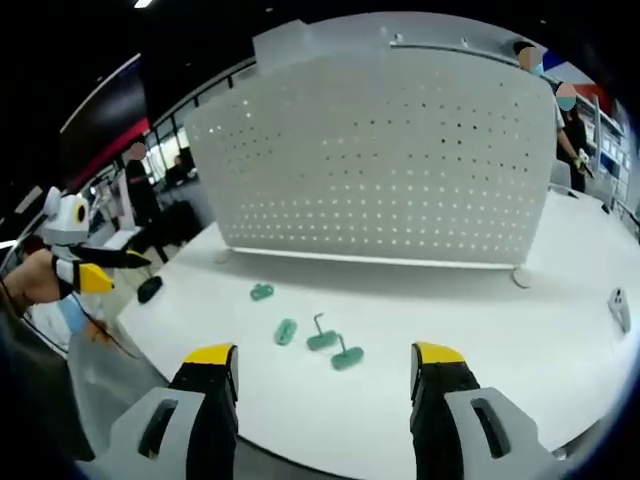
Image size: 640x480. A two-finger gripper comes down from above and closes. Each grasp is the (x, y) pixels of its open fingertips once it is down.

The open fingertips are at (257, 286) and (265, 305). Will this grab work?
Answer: Yes

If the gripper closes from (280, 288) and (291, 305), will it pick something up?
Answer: No

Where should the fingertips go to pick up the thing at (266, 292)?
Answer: [[243, 303], [282, 285]]

